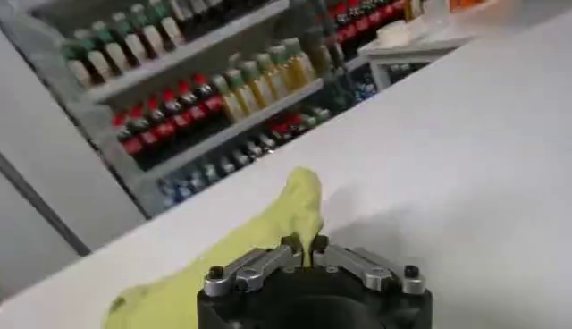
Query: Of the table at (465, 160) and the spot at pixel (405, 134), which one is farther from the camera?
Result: The spot at pixel (405, 134).
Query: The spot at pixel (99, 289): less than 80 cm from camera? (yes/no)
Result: Yes.
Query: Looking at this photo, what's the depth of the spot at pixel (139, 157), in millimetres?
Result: 1210 mm.
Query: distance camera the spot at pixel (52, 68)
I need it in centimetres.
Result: 100.8 cm.
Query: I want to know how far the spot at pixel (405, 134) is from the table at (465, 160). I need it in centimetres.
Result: 11.5 cm.
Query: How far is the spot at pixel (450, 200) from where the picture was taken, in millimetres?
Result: 278 mm.
